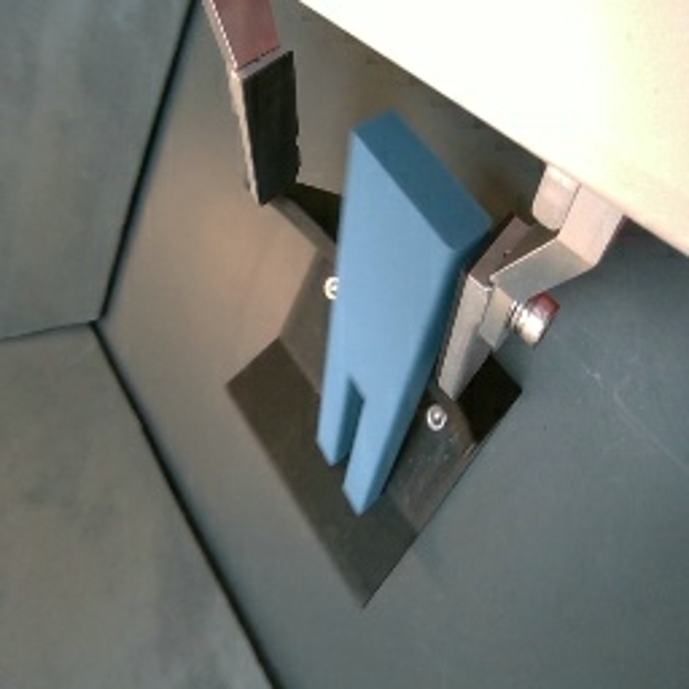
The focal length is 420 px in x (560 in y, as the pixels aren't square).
Q1. Let me know whether the bar at pixel (391,297) is farther from the camera than 20 cm. Write 1 for yes and 0 for no.
A1. 0

